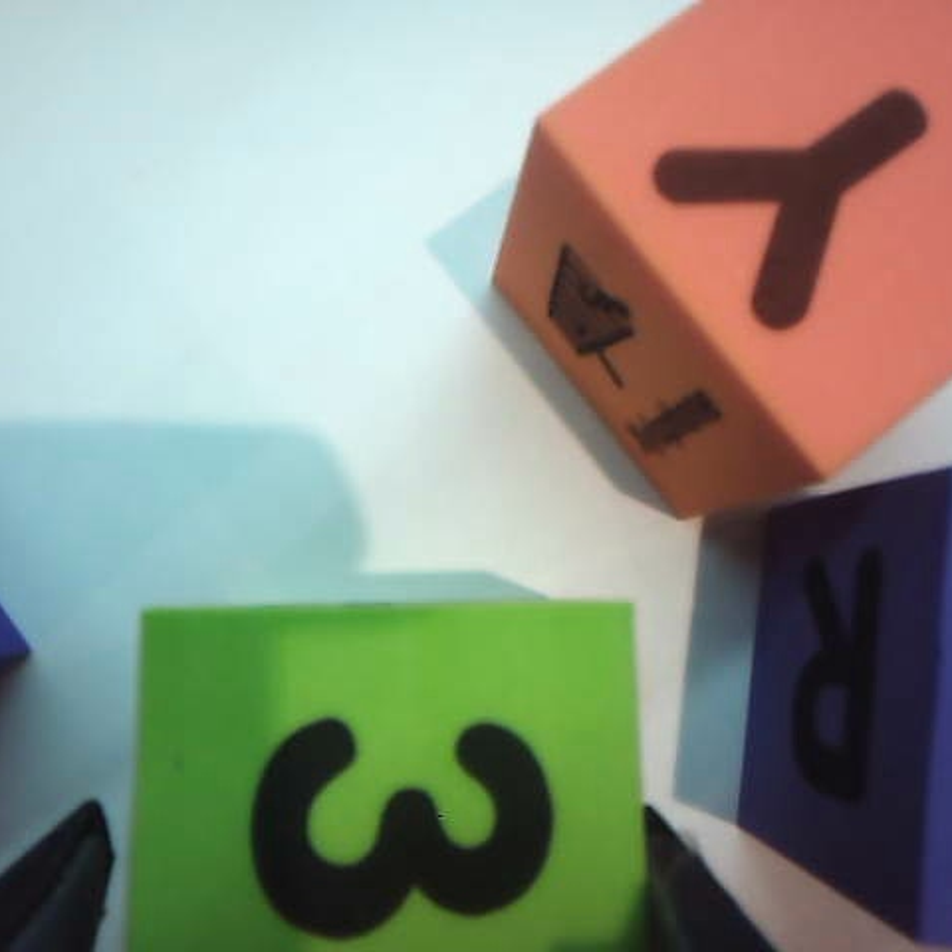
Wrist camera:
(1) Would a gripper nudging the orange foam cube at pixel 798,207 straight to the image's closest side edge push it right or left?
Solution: right
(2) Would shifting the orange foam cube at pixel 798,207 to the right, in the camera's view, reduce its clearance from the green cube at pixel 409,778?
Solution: no
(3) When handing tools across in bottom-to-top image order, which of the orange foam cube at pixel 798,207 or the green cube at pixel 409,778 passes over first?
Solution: the green cube
